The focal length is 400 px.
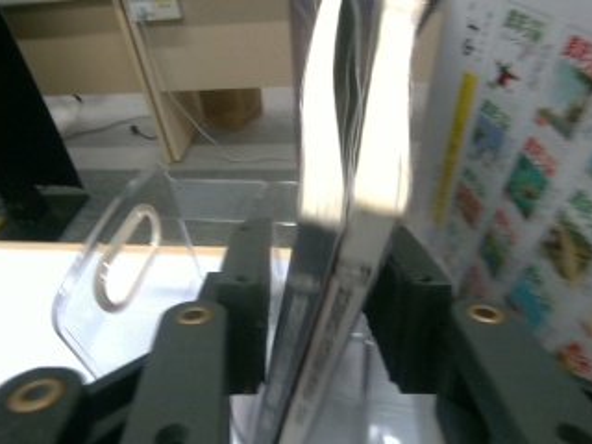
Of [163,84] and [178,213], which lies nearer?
[178,213]

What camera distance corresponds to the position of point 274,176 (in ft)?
5.375

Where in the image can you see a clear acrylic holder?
(119,258)

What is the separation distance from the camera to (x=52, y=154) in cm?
133.2

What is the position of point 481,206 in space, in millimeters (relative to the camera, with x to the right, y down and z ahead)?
(87, -7, 192)

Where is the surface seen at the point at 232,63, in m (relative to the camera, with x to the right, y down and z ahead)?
(-0.233, -0.576, 1.455)

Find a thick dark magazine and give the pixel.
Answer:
[319, 147]

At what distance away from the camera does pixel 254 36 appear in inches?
54.29

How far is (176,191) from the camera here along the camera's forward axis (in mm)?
309

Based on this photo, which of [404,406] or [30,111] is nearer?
[404,406]

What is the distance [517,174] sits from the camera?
0.164m

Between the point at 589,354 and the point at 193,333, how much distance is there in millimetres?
125

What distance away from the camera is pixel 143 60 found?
1454 millimetres

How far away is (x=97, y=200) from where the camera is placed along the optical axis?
5.223 feet

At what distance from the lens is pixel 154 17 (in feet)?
4.432

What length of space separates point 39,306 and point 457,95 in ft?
1.314

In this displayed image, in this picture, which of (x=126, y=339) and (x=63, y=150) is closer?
(x=126, y=339)

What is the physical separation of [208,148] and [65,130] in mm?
863

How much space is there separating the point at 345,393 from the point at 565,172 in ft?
0.719
